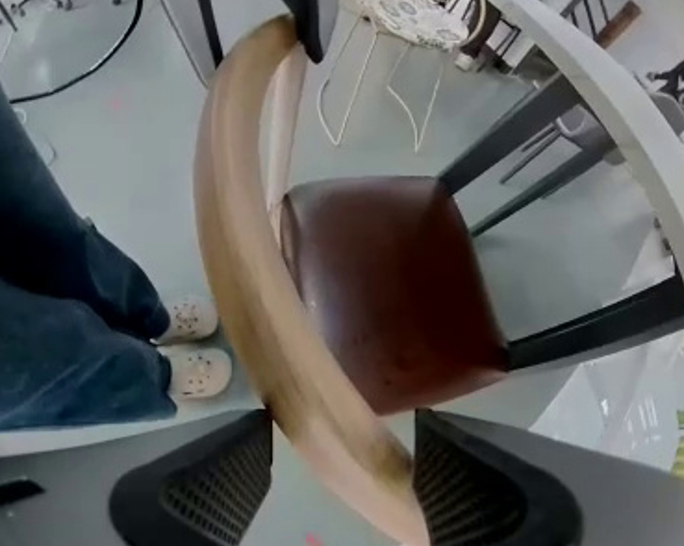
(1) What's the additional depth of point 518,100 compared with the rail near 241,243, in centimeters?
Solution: approx. 158.3 cm
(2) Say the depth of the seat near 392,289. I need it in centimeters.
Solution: approx. 40.4 cm
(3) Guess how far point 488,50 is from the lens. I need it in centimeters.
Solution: approx. 169.9 cm
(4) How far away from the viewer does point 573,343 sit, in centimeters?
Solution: approx. 31.2 cm
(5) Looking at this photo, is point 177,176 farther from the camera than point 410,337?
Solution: yes
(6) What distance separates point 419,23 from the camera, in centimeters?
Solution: approx. 72.5 cm
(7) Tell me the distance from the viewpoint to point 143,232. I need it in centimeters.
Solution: approx. 73.1 cm
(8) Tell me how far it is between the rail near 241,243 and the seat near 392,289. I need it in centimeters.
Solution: approx. 32.5 cm
